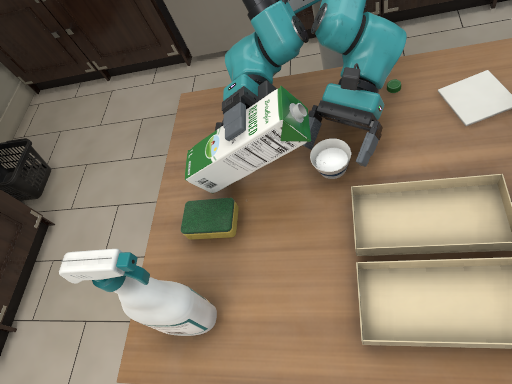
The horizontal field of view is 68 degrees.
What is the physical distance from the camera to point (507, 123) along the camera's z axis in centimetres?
63.6

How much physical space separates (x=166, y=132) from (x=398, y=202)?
1.762 metres

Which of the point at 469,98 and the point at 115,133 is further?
the point at 115,133

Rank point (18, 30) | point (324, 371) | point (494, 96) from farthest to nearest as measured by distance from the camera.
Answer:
point (18, 30), point (494, 96), point (324, 371)

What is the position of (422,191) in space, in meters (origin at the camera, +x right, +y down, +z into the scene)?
(0.269, -0.001, 0.615)

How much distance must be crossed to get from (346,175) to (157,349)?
1.405 feet

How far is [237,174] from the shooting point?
2.101 feet

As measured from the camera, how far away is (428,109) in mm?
693

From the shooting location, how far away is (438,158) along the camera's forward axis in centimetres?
63.9

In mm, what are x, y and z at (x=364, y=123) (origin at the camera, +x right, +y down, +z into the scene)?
(176, -111, 618)

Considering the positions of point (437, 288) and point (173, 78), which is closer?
point (437, 288)

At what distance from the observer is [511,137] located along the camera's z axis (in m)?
0.622

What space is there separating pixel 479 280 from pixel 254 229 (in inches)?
13.67

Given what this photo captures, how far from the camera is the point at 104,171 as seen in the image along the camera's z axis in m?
2.156

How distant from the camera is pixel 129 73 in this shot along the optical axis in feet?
8.417

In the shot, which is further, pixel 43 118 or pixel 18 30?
pixel 43 118

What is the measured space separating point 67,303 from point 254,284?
150.3cm

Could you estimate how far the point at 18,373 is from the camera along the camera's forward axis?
1.667m

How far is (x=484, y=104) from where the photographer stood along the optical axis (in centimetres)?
65.9

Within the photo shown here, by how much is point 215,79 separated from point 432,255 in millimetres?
1956

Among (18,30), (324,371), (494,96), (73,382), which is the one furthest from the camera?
(18,30)

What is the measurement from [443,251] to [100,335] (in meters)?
1.543

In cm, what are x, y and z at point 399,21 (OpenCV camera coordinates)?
(79.3, -94.2, 210.3)
